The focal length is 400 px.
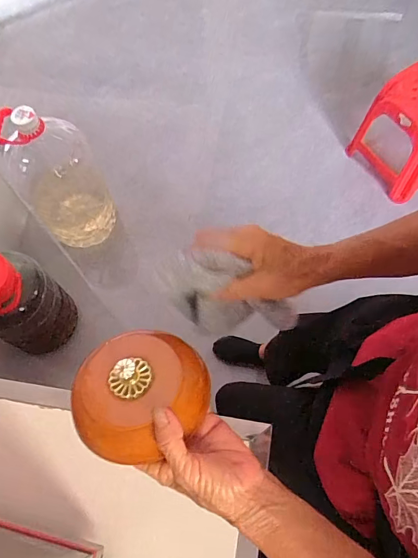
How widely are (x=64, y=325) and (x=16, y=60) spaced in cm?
122.5

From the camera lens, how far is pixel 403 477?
29.5cm

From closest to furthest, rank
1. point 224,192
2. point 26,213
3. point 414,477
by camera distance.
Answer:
1. point 414,477
2. point 26,213
3. point 224,192

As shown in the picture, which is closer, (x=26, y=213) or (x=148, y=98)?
(x=26, y=213)

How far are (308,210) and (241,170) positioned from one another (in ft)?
0.91

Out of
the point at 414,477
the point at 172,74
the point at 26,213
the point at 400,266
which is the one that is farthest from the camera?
the point at 172,74

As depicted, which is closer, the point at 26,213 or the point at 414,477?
the point at 414,477

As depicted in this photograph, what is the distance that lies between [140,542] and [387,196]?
1319mm

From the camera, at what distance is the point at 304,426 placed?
583 millimetres

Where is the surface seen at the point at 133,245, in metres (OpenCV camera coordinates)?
(-0.268, -0.113, 1.452)

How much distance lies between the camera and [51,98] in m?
1.85

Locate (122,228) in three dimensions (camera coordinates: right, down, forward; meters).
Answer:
(-0.295, -0.167, 1.405)

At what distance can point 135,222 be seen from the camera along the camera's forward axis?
4.650ft

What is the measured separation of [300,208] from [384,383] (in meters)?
1.13

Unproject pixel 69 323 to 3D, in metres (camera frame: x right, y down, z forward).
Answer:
(-0.435, 0.142, 1.248)

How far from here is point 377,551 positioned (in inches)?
16.82

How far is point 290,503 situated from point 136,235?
3.946 ft

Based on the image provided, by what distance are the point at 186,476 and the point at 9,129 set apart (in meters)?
0.99

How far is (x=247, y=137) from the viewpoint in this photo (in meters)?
1.55

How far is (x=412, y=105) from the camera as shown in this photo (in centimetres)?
126.8

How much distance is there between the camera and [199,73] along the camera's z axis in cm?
167.6

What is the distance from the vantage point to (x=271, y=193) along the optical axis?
1488mm

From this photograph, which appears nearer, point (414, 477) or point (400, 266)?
point (414, 477)
